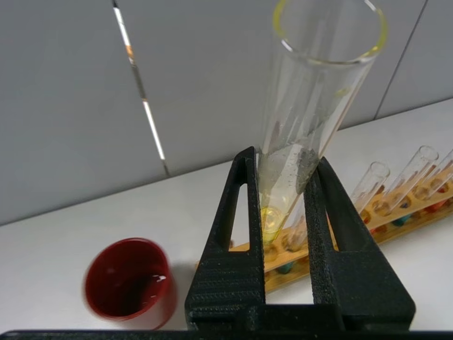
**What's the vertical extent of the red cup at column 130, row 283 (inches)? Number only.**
3.5

